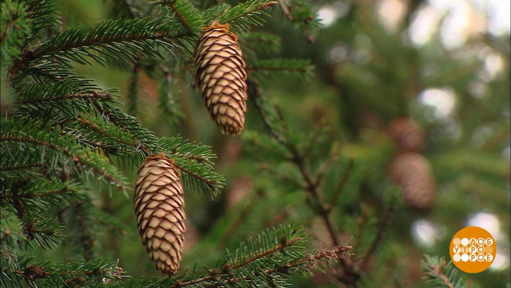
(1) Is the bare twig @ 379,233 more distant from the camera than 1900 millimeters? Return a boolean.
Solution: false
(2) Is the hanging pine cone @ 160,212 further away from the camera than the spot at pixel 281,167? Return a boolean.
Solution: false
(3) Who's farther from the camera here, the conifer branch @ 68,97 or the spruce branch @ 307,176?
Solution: That's the spruce branch.
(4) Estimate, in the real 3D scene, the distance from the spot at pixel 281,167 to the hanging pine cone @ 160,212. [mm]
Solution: 353 millimeters or so.
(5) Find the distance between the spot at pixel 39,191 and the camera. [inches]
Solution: That's 25.6 inches.
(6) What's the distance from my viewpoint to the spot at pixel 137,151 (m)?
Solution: 0.680 meters from the camera.
